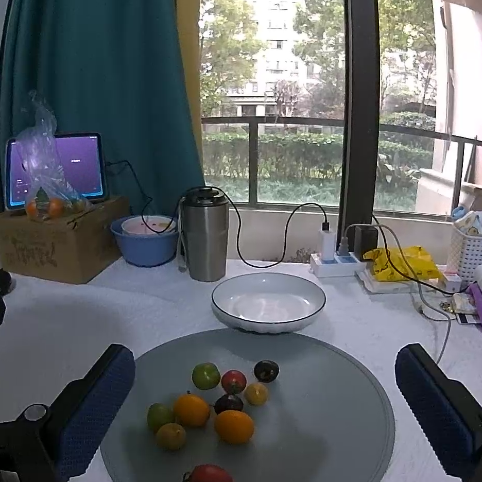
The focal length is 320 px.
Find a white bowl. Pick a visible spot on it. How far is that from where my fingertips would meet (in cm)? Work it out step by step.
Where the fingertips would meet: pixel (267, 341), depth ~ 12.9 cm
White bowl: pixel (261, 301), depth ~ 52.7 cm
Forward = object depth - fingertip depth = 52.7 - 12.9 = 39.8 cm
Right of the fingertips ~ -0.7 cm
Down from the fingertips ~ 4.2 cm
Distance = sqrt(forward**2 + right**2 + down**2) = sqrt(39.8**2 + (-0.7)**2 + 4.2**2) = 40.0 cm
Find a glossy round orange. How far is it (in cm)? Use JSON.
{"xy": [236, 426], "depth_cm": 25.6}
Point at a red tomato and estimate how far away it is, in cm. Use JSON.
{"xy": [207, 480], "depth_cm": 19.8}
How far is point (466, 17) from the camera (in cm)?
142.1
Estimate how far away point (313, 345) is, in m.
0.417
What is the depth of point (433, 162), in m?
2.079
